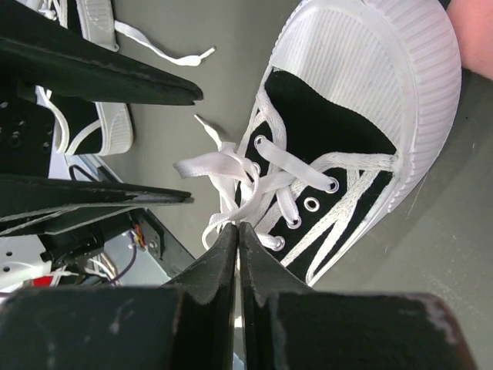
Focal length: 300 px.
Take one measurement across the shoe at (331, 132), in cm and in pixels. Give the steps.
Real size ≈ 9.6 cm
Opposite edges: (264, 76), (407, 195)
Size in the image = √((407 - 264)² + (195 - 76)²) = 186 px
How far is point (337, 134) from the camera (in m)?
0.144
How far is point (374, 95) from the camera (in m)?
0.124
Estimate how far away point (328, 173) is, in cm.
15.0
